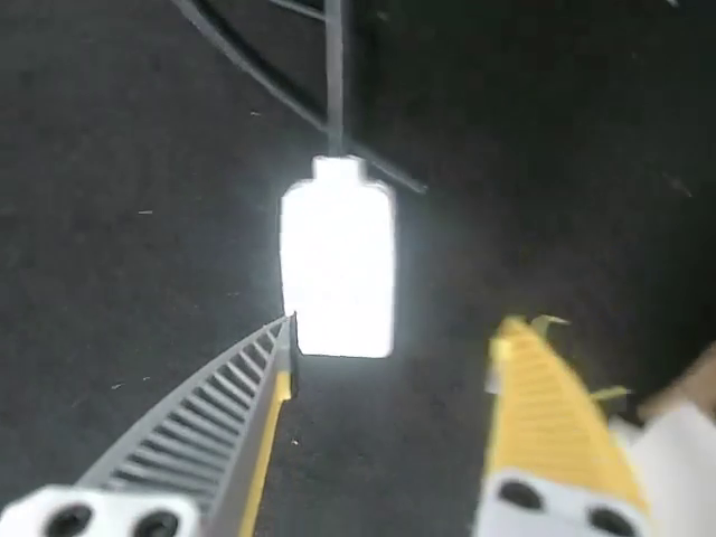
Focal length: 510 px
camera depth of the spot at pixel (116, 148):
155 millimetres.
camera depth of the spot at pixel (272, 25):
137 millimetres.
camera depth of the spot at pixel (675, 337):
150 millimetres.
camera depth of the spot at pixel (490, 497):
75 millimetres.
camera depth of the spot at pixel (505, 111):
136 millimetres.
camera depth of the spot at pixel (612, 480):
79 millimetres.
